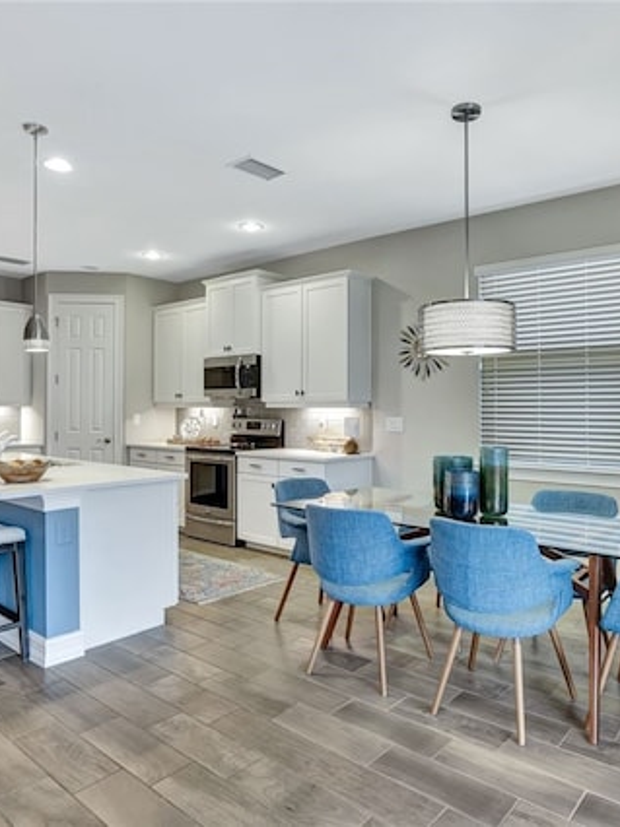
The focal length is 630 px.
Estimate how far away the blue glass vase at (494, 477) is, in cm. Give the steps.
Endpoints: (494, 445), (494, 518)
True span ≈ 34.7 cm
Span in the image = 518 - 445 = 73 px
Depth = focal length × true span / span in the image = 630 × 34.7 / 73 = 299.5 cm
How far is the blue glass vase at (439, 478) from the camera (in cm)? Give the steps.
Endpoints: (442, 454), (442, 512)
True span ≈ 29.1 cm
Span in the image = 512 - 454 = 58 px
Depth = focal length × true span / span in the image = 630 × 29.1 / 58 = 316.1 cm
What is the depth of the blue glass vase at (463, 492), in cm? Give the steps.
Endpoints: (461, 469), (461, 520)
True span ≈ 23.6 cm
Span in the image = 520 - 469 = 51 px
Depth = focal length × true span / span in the image = 630 × 23.6 / 51 = 291.5 cm
